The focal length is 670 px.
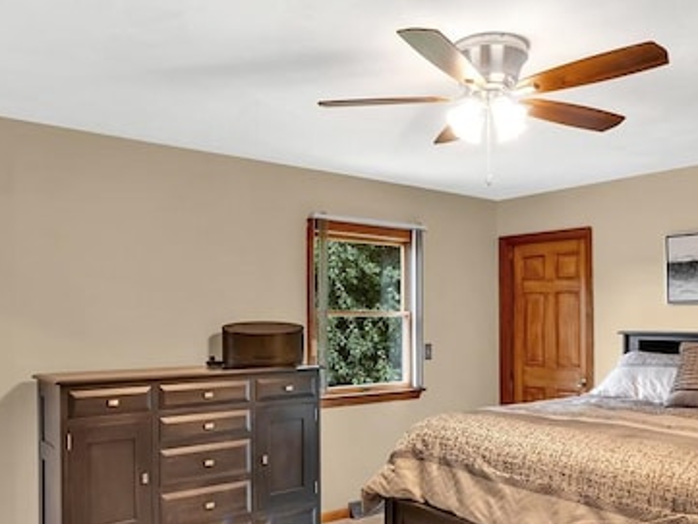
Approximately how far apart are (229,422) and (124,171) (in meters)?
1.48

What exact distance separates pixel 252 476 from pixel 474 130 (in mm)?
2165

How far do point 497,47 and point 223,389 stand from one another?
215cm

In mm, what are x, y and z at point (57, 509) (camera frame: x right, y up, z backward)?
(-1352, -1149, -3067)

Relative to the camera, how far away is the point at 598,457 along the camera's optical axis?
2282 mm

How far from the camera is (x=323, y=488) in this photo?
437 centimetres

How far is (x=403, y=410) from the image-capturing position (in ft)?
15.9

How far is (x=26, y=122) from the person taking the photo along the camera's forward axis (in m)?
3.47

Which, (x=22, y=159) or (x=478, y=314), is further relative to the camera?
(x=478, y=314)

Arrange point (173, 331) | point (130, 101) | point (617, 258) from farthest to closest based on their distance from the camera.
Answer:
1. point (617, 258)
2. point (173, 331)
3. point (130, 101)

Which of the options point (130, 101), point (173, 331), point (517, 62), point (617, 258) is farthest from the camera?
point (617, 258)

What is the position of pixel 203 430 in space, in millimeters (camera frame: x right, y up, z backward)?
(-742, -865, -3409)

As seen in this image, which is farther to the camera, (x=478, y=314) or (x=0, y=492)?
(x=478, y=314)

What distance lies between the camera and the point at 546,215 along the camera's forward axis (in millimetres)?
5196

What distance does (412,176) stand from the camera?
469 cm

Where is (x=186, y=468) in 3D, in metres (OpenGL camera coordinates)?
(-0.82, -1.05, -3.34)

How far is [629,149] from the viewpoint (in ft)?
12.9

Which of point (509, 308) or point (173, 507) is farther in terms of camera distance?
point (509, 308)

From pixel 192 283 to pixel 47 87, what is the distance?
1.36 meters

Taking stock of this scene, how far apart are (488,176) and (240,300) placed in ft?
6.11

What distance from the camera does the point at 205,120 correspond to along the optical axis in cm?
343

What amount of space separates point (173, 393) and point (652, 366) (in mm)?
2651

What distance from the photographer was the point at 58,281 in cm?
350
